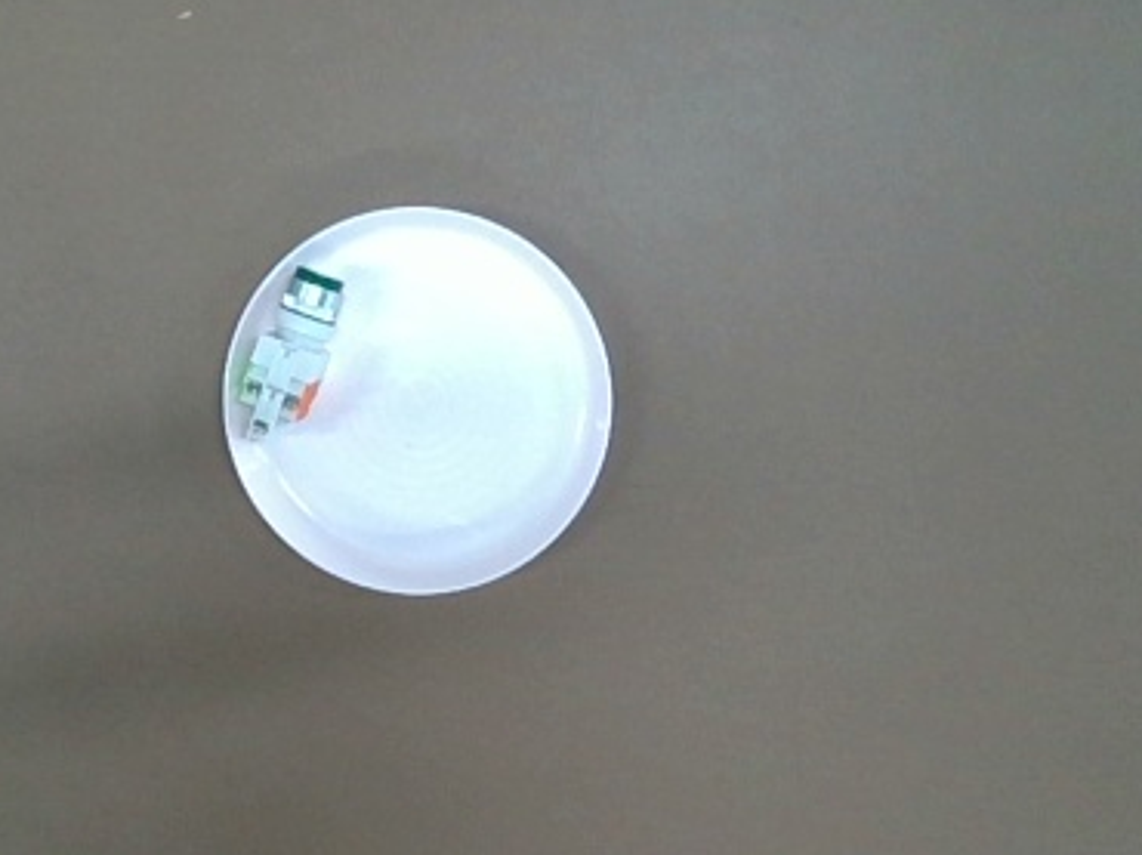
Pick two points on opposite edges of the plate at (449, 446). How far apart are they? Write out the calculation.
Real size: about 18.5 cm
Opposite edges: (416, 208), (416, 594)
Apparent size = 594 - 208 = 386 px
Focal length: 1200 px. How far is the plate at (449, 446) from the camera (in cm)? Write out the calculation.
Depth = focal length * real size / apparent size = 1200 * 18.5 / 386 = 57.5 cm
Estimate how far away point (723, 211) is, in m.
0.565
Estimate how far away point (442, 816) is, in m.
0.617
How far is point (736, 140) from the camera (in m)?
0.559
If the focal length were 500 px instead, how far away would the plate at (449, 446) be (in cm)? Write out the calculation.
Depth = focal length * real size / apparent size = 500 * 18.5 / 386 = 24.0 cm
